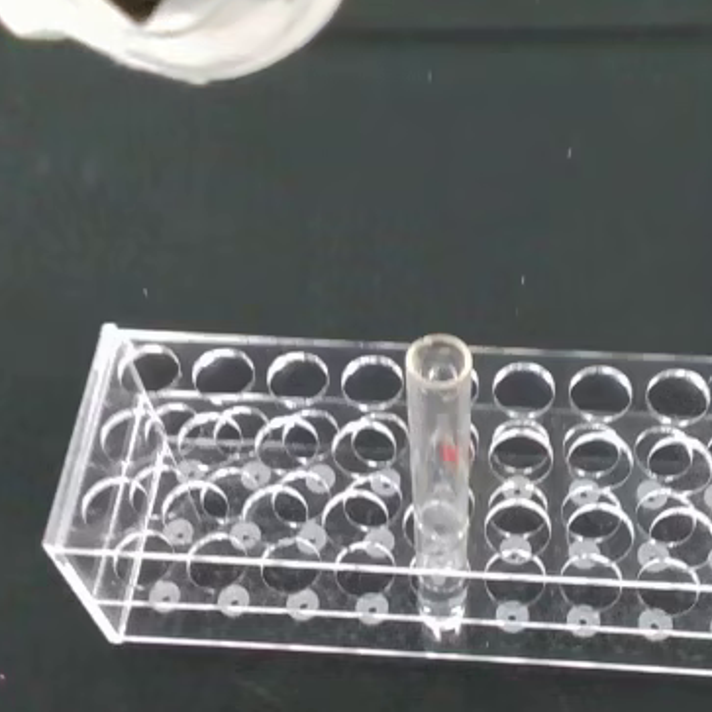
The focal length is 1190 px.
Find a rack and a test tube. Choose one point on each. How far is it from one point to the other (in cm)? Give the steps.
Rack: at (483, 499), depth: about 40.6 cm
Test tube: at (442, 469), depth: about 31.9 cm
Offset in the image plane: about 2.0 cm
Depth offset = 40.6 - 31.9 = 8.7 cm
Distance = sqrt(offset in the image plane^2 + depth offset^2) = sqrt(2.0^2 + 8.7^2) = 8.9 cm
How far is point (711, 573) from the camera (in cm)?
41.0
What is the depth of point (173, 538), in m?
0.417
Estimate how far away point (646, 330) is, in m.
0.473
